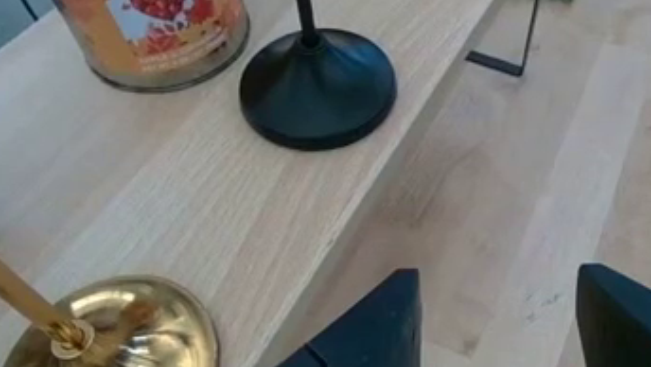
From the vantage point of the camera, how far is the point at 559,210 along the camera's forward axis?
39.7 cm

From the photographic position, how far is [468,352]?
0.350 meters

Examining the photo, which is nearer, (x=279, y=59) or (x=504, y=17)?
(x=279, y=59)

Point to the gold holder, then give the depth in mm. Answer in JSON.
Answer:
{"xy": [112, 366], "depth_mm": 192}

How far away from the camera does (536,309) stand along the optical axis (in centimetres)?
35.9

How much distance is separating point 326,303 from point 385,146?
15.4cm

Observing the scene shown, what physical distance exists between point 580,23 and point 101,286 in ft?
1.444

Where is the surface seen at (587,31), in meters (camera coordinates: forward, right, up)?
(0.496, 0.225, 0.132)

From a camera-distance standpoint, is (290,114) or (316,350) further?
(290,114)

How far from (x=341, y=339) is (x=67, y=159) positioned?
0.222 m

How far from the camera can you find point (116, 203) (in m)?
0.256

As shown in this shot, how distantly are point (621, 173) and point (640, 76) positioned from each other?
0.342 ft

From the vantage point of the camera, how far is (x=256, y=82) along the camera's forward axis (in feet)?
0.889

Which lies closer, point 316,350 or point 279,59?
point 316,350

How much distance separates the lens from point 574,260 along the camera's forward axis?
1.228 ft

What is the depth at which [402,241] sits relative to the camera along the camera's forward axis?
1.309 feet

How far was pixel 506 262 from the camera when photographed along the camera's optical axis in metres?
0.380

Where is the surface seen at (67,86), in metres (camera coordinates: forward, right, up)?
(0.297, -0.113, 0.044)
